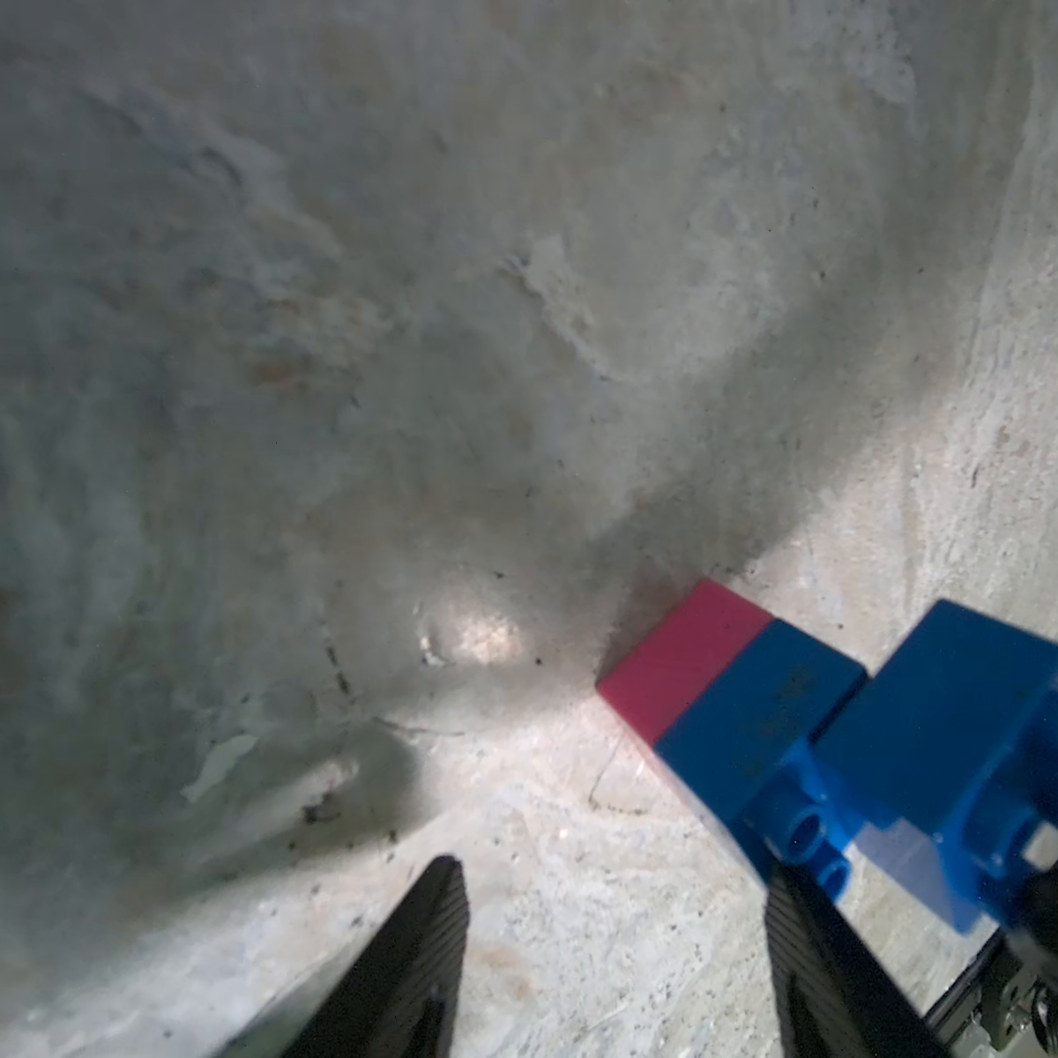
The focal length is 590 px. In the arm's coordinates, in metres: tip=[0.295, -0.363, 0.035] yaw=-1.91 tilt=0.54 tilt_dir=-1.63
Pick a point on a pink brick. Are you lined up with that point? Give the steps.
Pink brick: pixel (688, 641)
Spot straight below the gripper: (544, 779)
Gap right in the picture ≈ 0.026 m
Gap up in the picture ≈ 0.025 m
Picture right, in the arm's axes = (cos(yaw), sin(yaw)) = (cos(-1.91), sin(-1.91)) = (-0.333, -0.943)
Picture up, in the arm's axes = (-sin(yaw), cos(yaw)) = (0.943, -0.333)
Move = gap right × picture right + gap up × picture up = 0.026 × (-0.333, -0.943) + 0.025 × (0.943, -0.333) = (0.015, -0.033) m
New position = tip + move = (0.295, -0.363) + (0.015, -0.033) = (0.310, -0.396) m
Distance to move = √(0.015² + (-0.033)²) = 0.036 m
Lined up (within 0.02 m)? 0.036 ≥ 0.02, so no
